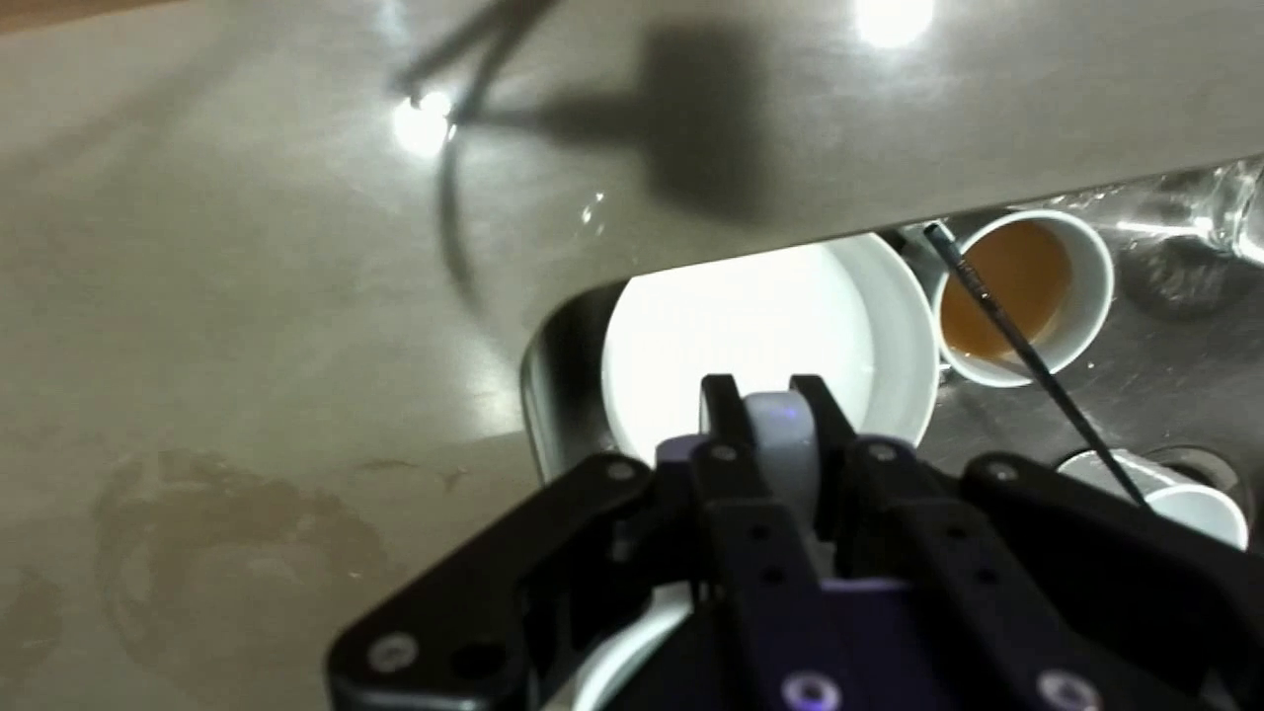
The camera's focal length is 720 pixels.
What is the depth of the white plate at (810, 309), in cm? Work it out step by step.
Real size ≈ 15.9 cm
Edge pixels: (603, 359), (933, 336)
Size in pixels = √((933 − 603)² + (359 − 336)²) = 331 px
Depth = focal length × real size / size in pixels = 720 × 15.9 / 331 = 34.6 cm
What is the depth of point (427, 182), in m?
0.203
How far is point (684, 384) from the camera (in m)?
0.366
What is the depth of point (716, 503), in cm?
10.6
